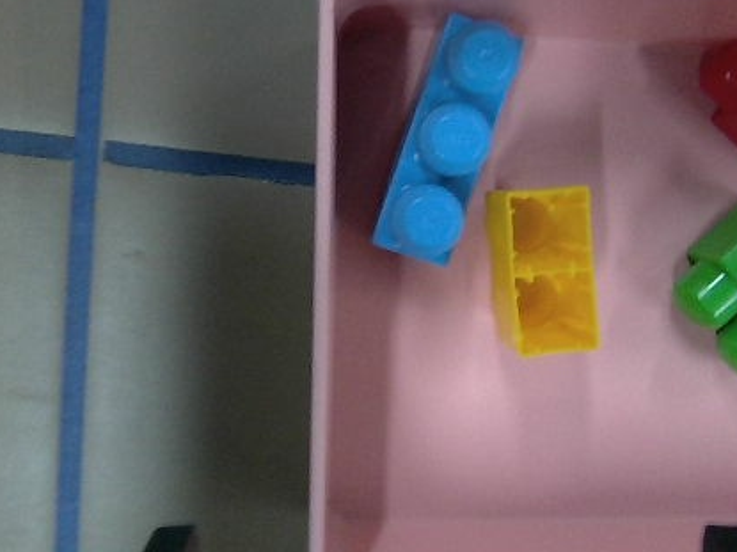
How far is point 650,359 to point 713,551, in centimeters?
They're about 24.4 centimeters apart.
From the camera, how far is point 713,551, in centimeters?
Depth: 13.9 centimeters.
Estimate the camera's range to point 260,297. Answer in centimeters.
Around 35.3 centimeters.
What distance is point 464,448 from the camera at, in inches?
Roughly 14.7 inches.
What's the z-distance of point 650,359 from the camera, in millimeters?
That's 372 millimeters.
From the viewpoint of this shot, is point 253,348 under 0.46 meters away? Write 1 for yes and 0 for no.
1
